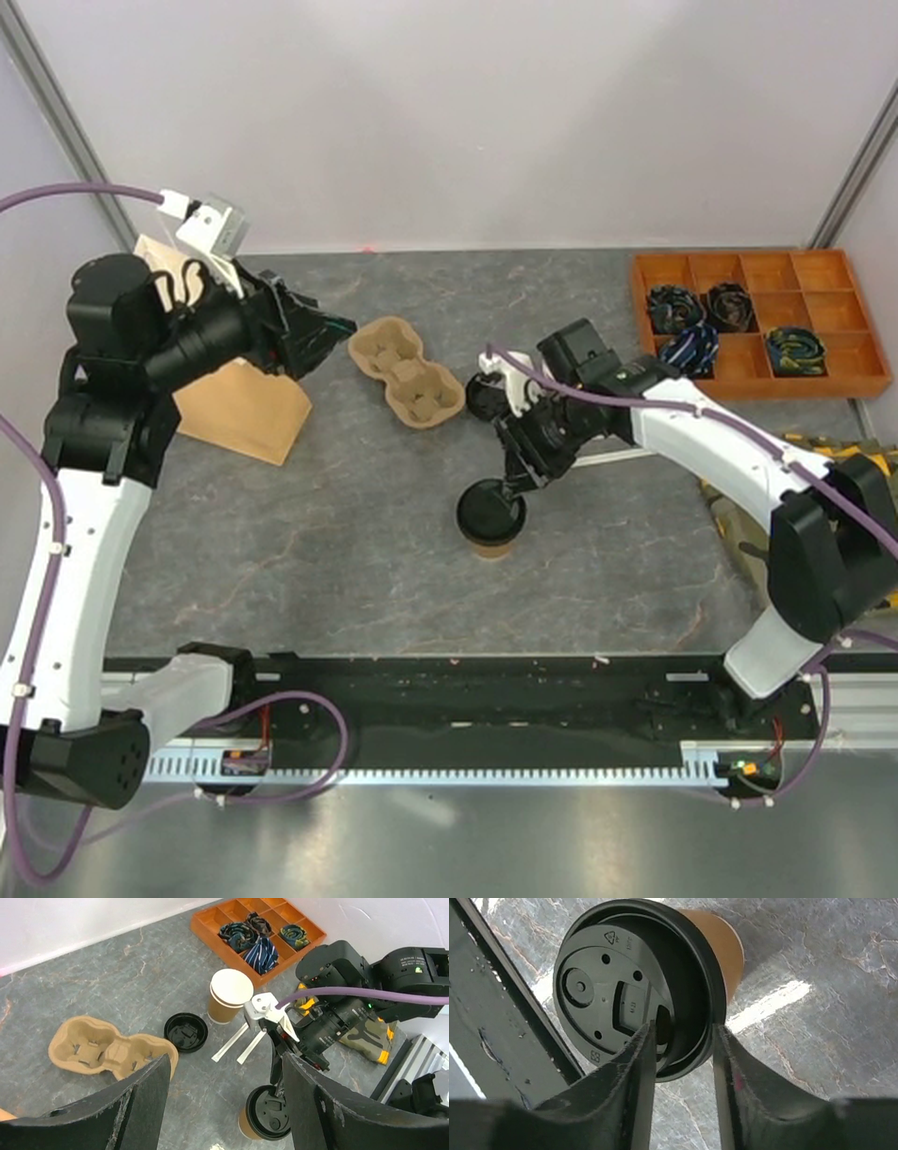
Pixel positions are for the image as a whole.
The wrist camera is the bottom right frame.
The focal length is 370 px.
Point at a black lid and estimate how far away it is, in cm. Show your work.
Pixel: (601, 990)
Endpoints: (555, 961), (725, 1009)
Size in pixels = sqrt((725 - 555)**2 + (1009 - 961)**2) = 177 px
Actual size ~ 8.0 cm
Depth = focal length * actual size / size in pixels = 370 * 8.0 / 177 = 16.7 cm
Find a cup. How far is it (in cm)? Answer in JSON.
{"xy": [723, 949], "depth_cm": 19.3}
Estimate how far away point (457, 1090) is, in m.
0.410
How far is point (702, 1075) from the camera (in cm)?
28.0
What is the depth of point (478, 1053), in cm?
37.6
